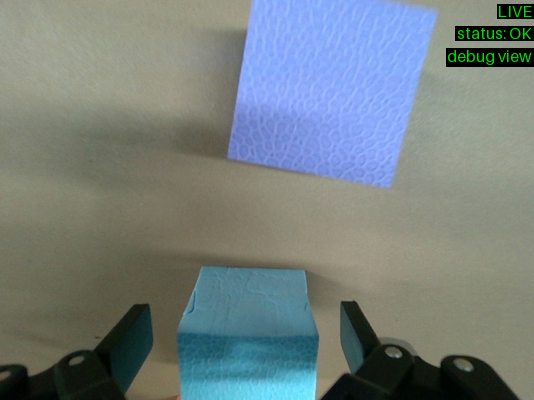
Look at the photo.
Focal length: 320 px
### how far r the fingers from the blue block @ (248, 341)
1.4 inches

